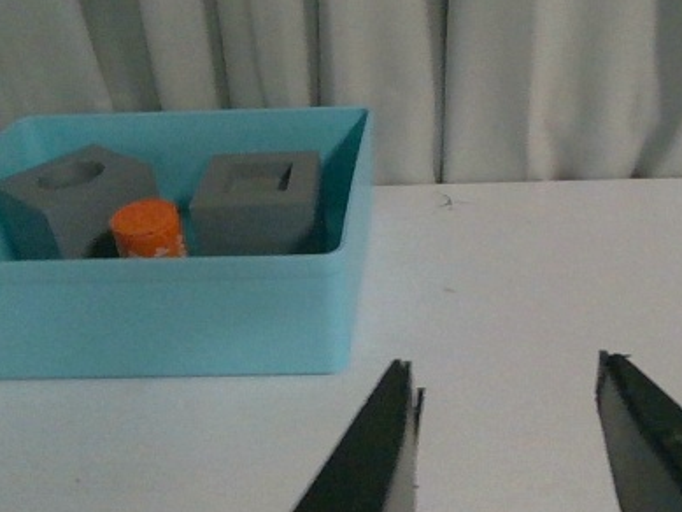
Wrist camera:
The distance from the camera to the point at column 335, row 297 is 44 cm.
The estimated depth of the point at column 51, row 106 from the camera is 67 cm.
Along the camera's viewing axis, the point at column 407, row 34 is 61 cm out.
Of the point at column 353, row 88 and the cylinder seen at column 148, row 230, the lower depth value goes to the cylinder seen at column 148, row 230.
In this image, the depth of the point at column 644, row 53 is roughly 61 cm.
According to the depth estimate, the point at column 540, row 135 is 65 cm from the camera.
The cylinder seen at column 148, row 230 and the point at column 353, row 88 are 24 cm apart.
